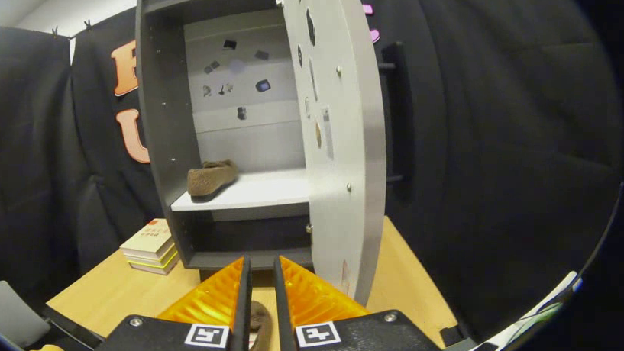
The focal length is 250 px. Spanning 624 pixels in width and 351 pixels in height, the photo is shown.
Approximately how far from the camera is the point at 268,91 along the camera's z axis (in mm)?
691

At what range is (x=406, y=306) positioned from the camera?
47.5 cm

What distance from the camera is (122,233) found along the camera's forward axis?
36.90 inches

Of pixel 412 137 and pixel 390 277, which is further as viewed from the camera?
pixel 412 137

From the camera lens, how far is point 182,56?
1.934ft

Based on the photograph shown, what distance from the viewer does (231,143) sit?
723mm

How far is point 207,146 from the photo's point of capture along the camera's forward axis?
716 millimetres

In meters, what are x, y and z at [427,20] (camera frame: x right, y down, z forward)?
(0.557, -0.732, 0.801)

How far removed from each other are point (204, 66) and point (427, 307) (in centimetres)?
96.5

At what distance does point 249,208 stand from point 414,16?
1.11m

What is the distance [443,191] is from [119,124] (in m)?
1.47

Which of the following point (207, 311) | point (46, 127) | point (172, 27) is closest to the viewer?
point (207, 311)

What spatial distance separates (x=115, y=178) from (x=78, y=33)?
0.98 m

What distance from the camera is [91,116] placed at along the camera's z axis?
0.80 meters

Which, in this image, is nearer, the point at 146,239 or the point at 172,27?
the point at 172,27

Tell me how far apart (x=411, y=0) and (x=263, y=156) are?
1015mm

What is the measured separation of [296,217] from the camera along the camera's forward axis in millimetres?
775

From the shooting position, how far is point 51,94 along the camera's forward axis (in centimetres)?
62.8

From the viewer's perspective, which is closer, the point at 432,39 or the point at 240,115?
the point at 240,115

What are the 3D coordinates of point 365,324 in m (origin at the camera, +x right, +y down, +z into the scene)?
(0.022, 0.059, 0.071)

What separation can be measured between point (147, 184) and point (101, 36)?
91.2 cm

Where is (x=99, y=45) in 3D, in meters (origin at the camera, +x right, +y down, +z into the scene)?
(-0.992, -0.722, 0.711)

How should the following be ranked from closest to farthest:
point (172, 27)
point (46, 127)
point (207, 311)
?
point (207, 311), point (172, 27), point (46, 127)
